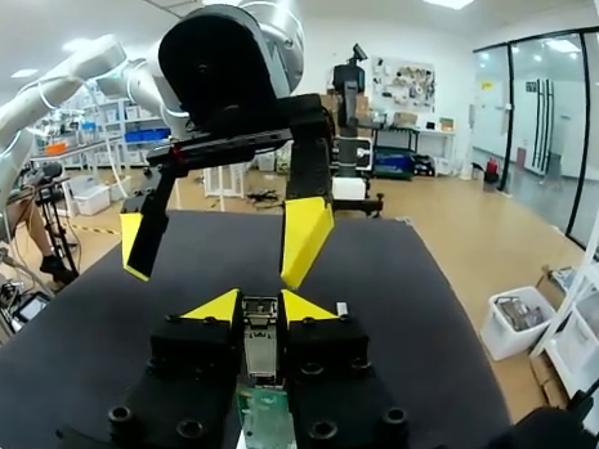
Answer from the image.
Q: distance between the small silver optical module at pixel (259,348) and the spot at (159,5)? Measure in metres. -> 3.90
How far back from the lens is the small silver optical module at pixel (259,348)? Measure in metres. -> 0.11
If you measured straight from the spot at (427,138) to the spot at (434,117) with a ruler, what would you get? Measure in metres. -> 0.36
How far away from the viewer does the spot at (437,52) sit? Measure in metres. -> 3.20
